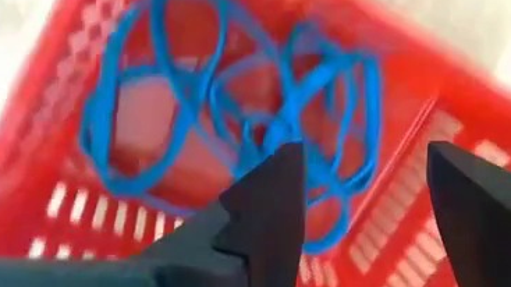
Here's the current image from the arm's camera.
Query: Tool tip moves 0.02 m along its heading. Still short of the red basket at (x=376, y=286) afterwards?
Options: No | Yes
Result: Yes
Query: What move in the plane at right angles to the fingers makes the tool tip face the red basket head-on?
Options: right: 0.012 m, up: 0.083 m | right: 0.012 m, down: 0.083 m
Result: right: 0.012 m, down: 0.083 m
